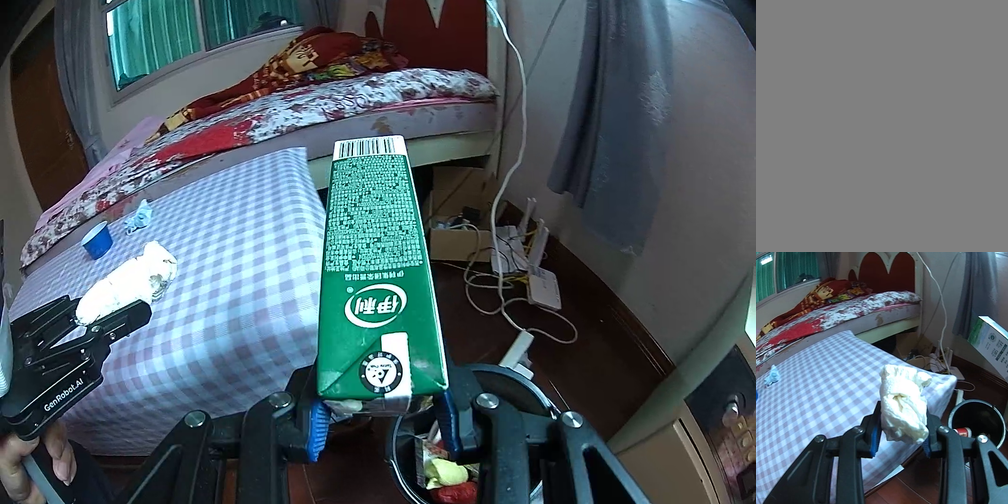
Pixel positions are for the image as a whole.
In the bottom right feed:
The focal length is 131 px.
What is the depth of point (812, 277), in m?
1.256
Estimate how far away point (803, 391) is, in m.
0.262
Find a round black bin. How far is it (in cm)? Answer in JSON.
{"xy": [977, 418], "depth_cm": 48.2}
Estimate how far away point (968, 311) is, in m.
0.642
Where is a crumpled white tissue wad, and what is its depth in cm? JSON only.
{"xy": [904, 403], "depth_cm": 9.2}
